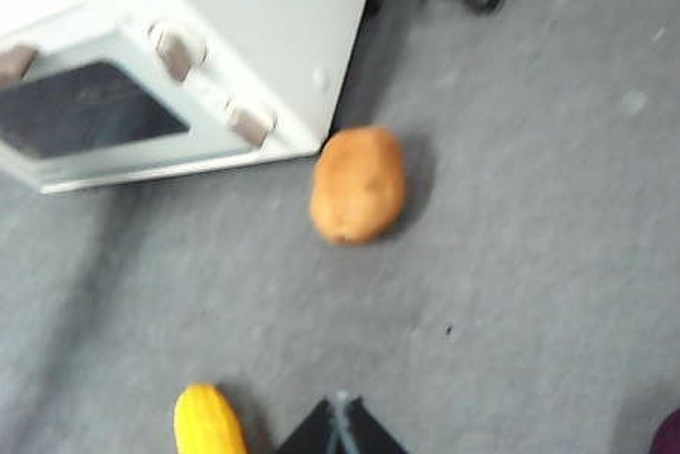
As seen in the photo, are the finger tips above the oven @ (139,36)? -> no
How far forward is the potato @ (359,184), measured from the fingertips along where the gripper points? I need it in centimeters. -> 31.9 cm
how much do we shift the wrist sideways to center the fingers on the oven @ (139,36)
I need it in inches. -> 5.1 in left
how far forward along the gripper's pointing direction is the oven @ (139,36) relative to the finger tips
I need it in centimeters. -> 34.6 cm
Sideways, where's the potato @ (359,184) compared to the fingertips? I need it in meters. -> 0.010 m right
